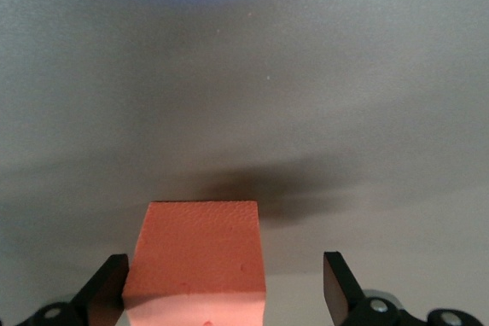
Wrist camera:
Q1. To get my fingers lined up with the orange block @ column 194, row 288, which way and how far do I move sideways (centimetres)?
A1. 1.2 centimetres left

